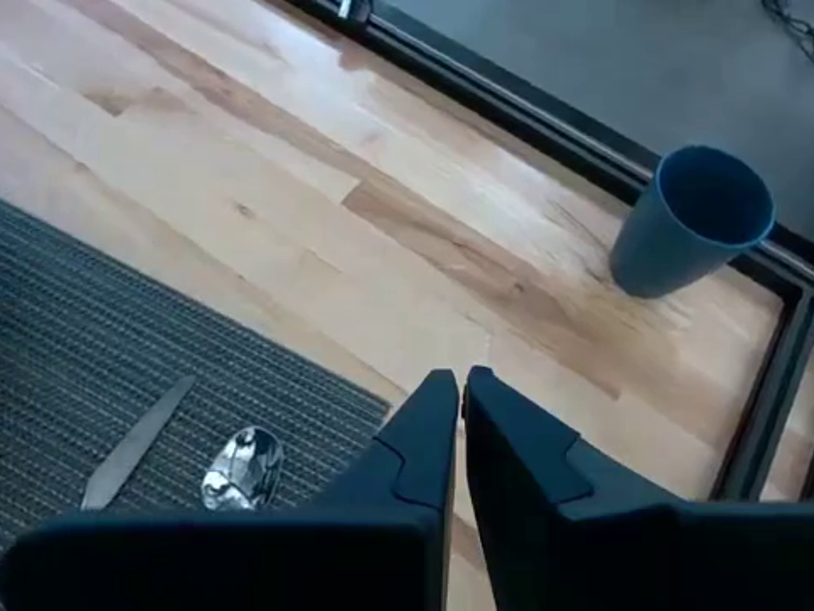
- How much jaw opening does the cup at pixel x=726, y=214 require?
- 7.5 cm
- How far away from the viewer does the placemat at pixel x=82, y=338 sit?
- 36.7 cm
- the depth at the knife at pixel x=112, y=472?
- 33.3 cm
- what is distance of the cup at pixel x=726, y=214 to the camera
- 38.4 cm
